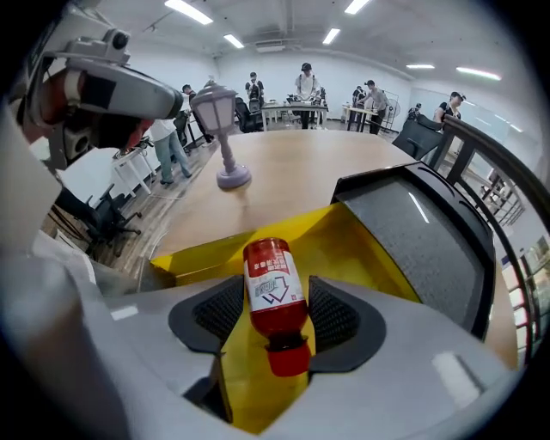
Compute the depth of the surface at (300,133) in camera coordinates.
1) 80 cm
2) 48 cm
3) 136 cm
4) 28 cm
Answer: 2) 48 cm
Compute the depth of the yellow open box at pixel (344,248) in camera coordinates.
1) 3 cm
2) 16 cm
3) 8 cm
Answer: 2) 16 cm
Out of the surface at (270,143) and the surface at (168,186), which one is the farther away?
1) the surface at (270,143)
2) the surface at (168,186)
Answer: 2) the surface at (168,186)
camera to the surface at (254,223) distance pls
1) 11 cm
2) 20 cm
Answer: 2) 20 cm
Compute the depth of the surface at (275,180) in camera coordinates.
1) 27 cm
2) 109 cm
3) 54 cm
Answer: 1) 27 cm
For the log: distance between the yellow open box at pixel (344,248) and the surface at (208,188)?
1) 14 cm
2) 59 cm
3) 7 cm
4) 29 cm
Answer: 4) 29 cm
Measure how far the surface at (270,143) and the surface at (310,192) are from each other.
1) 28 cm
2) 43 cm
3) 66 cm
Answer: 1) 28 cm
